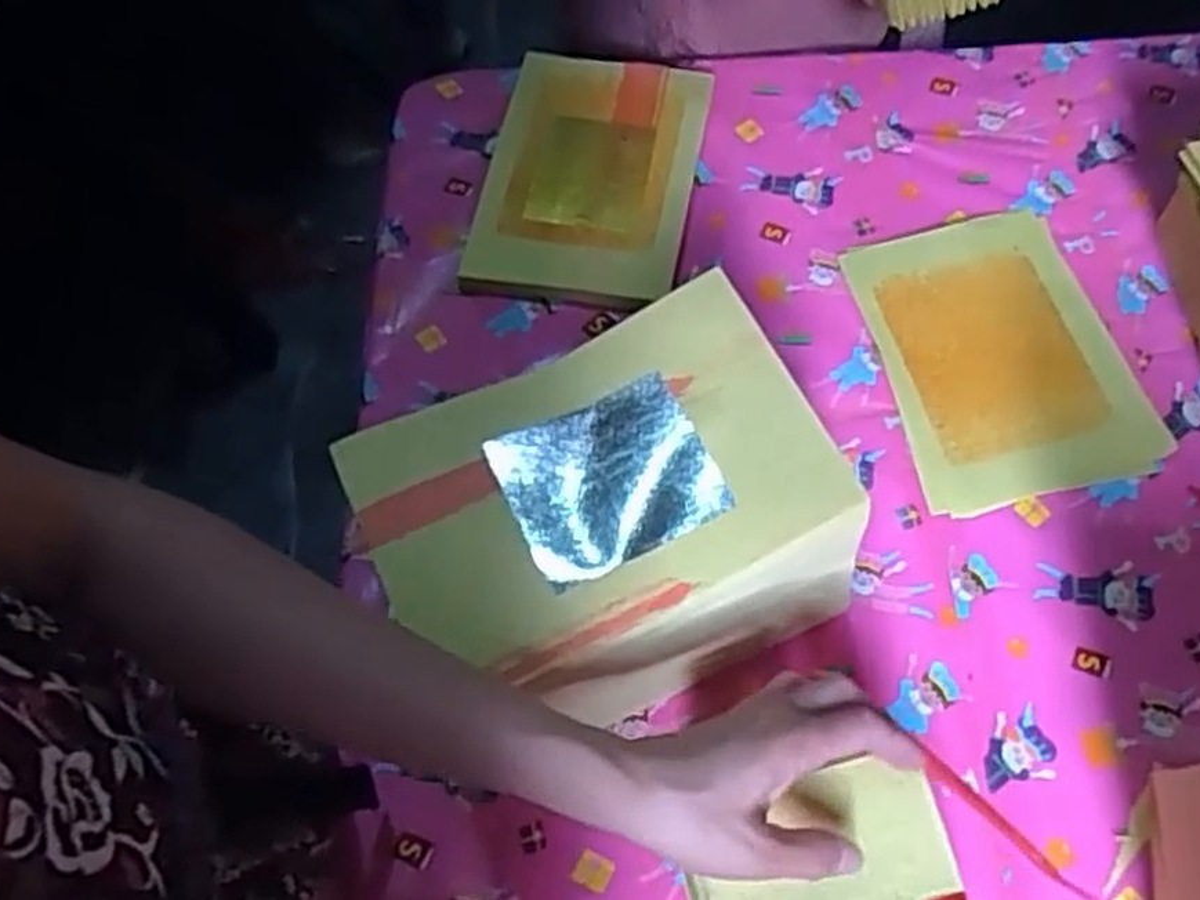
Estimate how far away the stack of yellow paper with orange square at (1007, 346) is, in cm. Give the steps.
Endpoints: (958, 221), (1058, 492)
Real span ≈ 21.3 cm
Span in the image = √((1058 - 958)² + (492 - 221)²) = 289 px
Focal length ≈ 1000 px
Distance from the camera = focal length × real span / span in the image = 1000 × 21.3 / 289 = 73.7 cm
